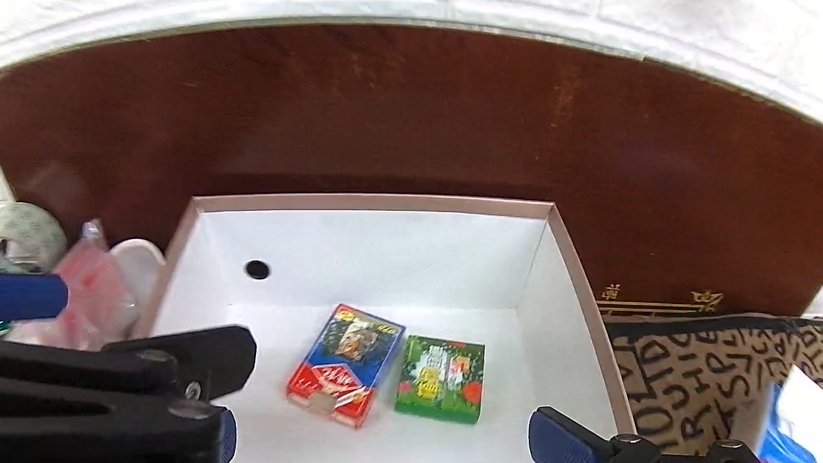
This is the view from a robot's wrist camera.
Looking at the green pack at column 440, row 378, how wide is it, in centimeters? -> It measures about 6.0 cm.
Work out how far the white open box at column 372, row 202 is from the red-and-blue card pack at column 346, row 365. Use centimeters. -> 12.0 cm or so.
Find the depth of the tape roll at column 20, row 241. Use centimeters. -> About 30.2 cm.
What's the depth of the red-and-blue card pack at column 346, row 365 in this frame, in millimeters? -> 345 mm, roughly.
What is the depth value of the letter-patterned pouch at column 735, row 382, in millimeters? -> Around 347 mm.
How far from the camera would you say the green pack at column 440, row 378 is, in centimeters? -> Approximately 33.5 cm.
